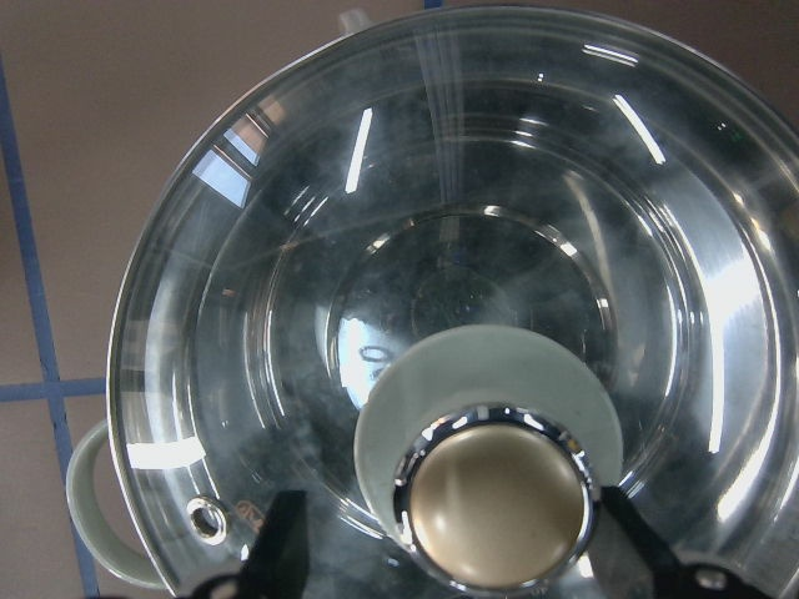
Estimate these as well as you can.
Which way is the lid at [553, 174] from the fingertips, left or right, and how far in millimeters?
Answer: right: 51 mm
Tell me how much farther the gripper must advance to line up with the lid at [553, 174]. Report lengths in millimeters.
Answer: 90 mm
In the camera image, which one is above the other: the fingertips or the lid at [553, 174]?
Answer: the lid at [553, 174]
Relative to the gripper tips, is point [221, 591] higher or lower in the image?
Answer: lower
